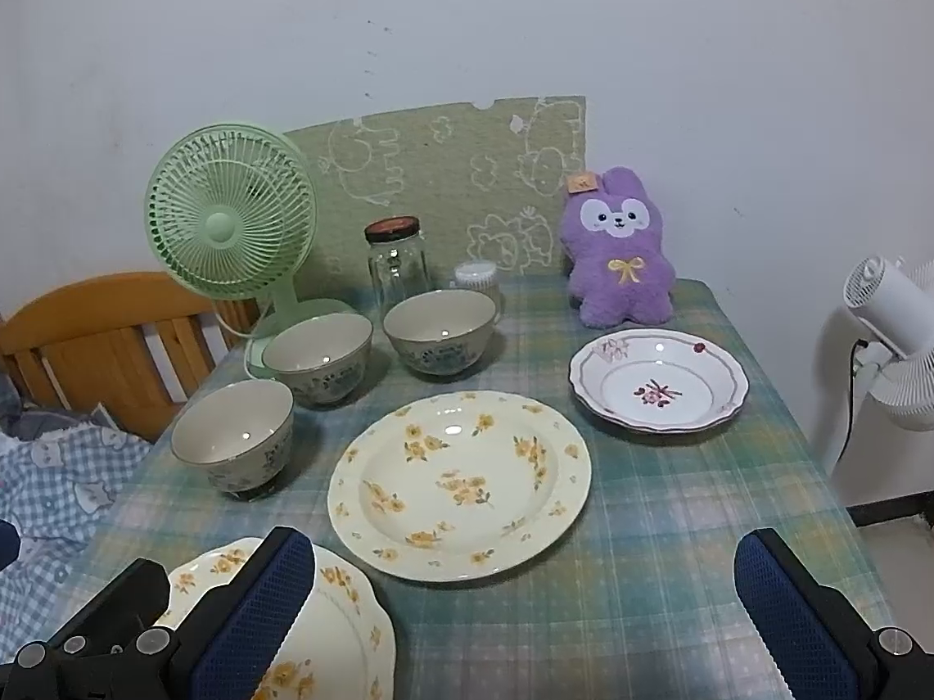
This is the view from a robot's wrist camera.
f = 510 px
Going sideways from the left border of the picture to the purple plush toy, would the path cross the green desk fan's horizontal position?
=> yes
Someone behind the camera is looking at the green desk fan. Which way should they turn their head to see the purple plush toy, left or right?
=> right
